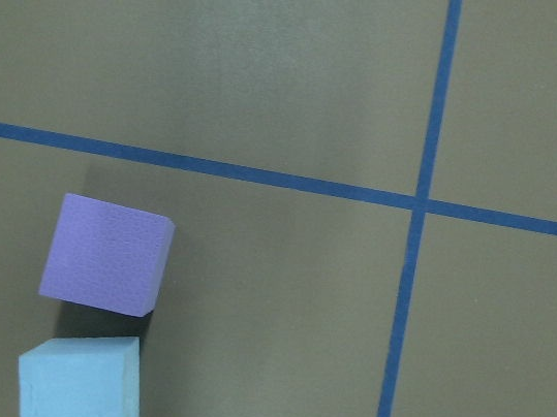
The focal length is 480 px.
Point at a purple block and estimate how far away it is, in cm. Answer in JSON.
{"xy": [109, 248], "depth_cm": 27.4}
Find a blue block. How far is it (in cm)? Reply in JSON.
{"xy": [79, 382], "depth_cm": 27.3}
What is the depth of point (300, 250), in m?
0.342
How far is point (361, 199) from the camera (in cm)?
34.6
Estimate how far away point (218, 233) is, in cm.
33.9
